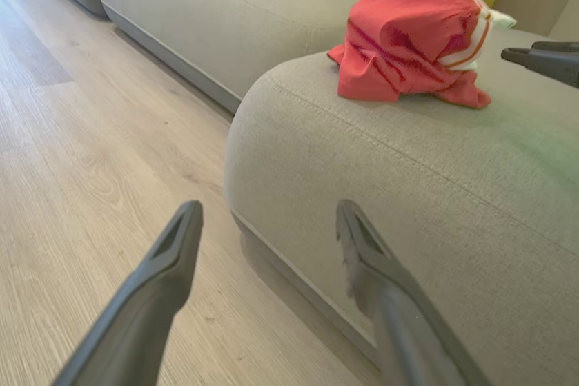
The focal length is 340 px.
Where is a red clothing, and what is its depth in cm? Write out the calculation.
Location: (417, 30)
Endpoints: (346, 35), (482, 45)
Size in pixels = √((482 − 346)² + (45 − 35)²) = 136 px
Real size ≈ 14.0 cm
Depth = focal length × real size / size in pixels = 340 × 14.0 / 136 = 35.0 cm
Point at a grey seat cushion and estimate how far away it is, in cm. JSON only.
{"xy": [537, 210], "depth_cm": 28.3}
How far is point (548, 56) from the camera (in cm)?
32.7
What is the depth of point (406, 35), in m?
0.343
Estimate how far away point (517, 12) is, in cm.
107.8
